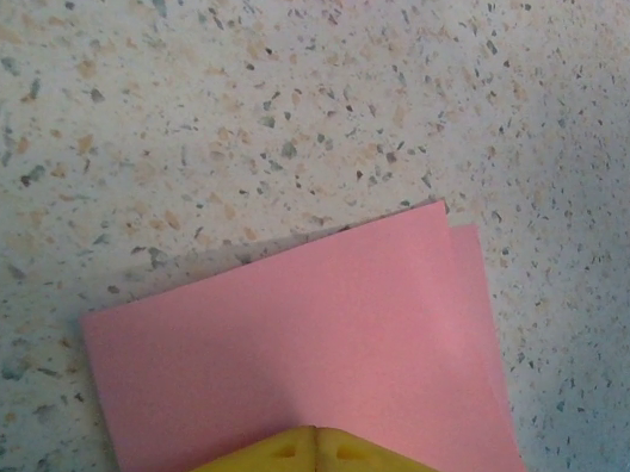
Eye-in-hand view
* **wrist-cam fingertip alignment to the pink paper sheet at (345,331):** 0.6 cm to the right, 1.7 cm up
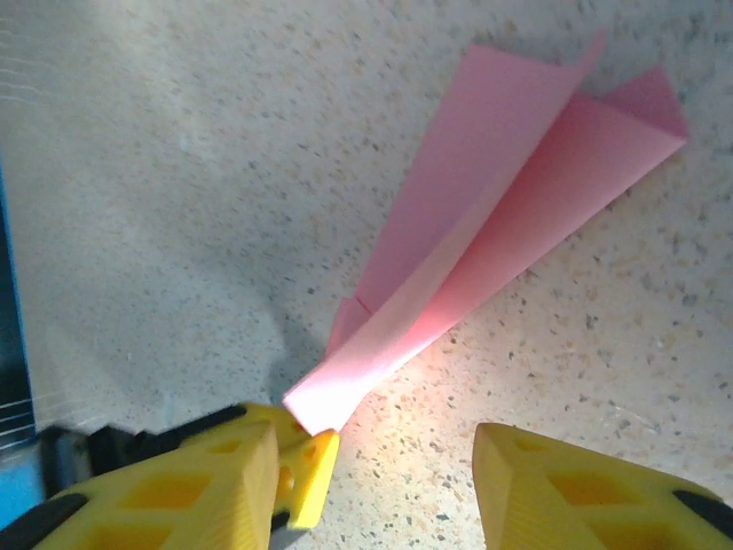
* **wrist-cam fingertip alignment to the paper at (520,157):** 4.6 cm to the right, 4.5 cm up
